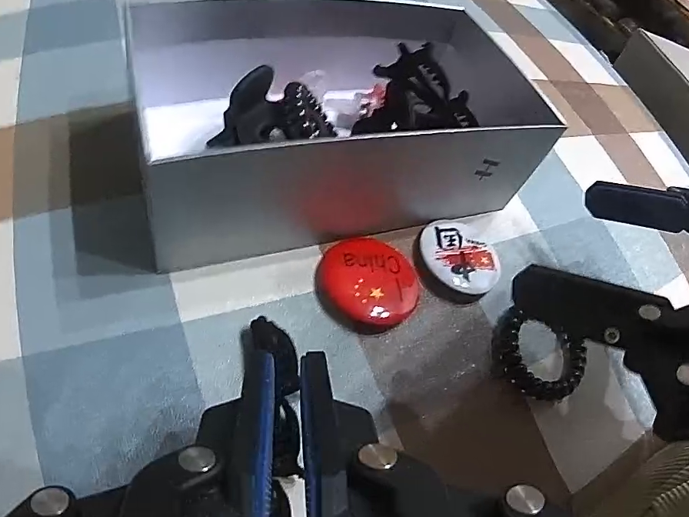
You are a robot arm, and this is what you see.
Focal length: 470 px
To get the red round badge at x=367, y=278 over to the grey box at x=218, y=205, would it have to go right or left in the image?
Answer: Left
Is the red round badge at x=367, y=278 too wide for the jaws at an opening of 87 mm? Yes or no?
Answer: No
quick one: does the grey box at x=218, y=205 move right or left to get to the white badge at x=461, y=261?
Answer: Right
